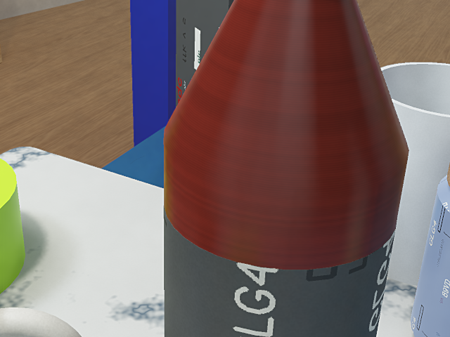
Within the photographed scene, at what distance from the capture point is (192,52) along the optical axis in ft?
1.589

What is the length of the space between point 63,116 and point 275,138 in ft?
6.854

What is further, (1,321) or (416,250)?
(416,250)

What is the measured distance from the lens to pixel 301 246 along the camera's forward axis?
165mm

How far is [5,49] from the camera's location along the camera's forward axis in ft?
9.086

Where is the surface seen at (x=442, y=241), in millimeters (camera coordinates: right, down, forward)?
(96, 32, 299)

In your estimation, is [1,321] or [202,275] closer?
[202,275]

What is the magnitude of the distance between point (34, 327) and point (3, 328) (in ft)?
0.034

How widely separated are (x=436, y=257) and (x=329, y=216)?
0.162m

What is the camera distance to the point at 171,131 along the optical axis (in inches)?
7.08

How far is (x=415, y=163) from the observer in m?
0.349

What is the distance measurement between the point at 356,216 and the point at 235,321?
4.3 centimetres

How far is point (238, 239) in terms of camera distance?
0.548 feet

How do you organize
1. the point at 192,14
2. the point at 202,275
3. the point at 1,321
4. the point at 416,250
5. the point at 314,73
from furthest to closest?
the point at 192,14, the point at 416,250, the point at 1,321, the point at 202,275, the point at 314,73

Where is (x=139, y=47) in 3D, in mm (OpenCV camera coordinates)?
(-178, -252, 1406)

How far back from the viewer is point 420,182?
352 mm

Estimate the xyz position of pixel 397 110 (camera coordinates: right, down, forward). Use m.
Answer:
(0.088, -0.030, 0.346)

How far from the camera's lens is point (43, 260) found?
0.387 meters

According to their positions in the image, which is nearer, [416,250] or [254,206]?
[254,206]

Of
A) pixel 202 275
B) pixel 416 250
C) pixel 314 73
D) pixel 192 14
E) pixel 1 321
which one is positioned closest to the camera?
pixel 314 73

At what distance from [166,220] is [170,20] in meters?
1.214

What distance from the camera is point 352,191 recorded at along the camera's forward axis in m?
0.161

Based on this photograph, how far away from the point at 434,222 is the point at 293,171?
17.1cm
